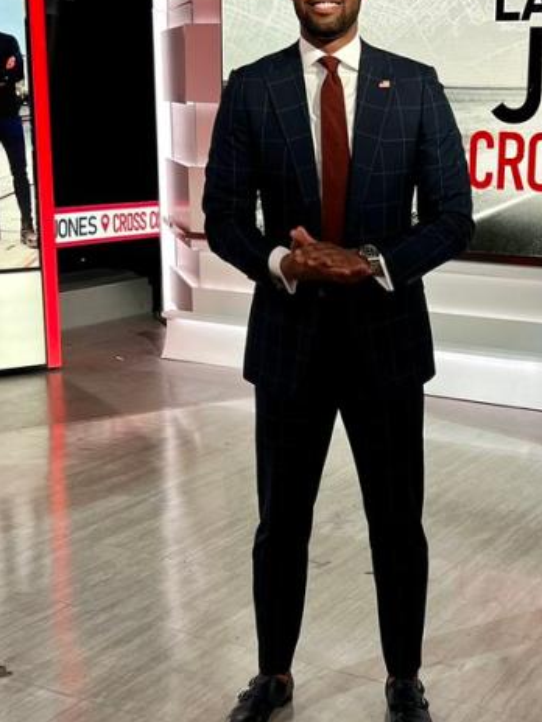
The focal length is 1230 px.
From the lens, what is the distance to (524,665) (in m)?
3.00

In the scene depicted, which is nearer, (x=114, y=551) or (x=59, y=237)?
(x=114, y=551)

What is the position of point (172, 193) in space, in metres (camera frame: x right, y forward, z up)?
(-0.53, 6.73, 0.90)

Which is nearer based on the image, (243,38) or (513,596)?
(513,596)

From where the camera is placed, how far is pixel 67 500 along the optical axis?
14.4 ft

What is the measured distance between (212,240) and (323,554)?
152 cm

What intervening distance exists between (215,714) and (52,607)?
32.4 inches

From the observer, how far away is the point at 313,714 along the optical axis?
279cm

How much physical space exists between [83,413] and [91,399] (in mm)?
258

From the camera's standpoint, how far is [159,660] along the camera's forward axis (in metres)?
3.10

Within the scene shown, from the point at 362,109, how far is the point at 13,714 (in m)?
1.57

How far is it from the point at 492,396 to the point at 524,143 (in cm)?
116

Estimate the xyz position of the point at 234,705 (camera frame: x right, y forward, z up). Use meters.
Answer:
(-0.08, 2.84, -0.79)

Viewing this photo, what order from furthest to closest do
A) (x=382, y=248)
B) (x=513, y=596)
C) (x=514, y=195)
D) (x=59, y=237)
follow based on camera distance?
1. (x=59, y=237)
2. (x=514, y=195)
3. (x=513, y=596)
4. (x=382, y=248)

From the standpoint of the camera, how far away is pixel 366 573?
3.62m

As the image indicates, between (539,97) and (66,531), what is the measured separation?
9.31 ft

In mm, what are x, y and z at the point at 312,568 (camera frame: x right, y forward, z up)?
(125, 3673, -622)

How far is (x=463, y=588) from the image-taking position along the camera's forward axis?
3499 millimetres

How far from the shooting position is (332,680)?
116 inches

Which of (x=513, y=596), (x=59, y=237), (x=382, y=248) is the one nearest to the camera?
(x=382, y=248)

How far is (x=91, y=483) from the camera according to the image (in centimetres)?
456

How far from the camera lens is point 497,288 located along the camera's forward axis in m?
5.67
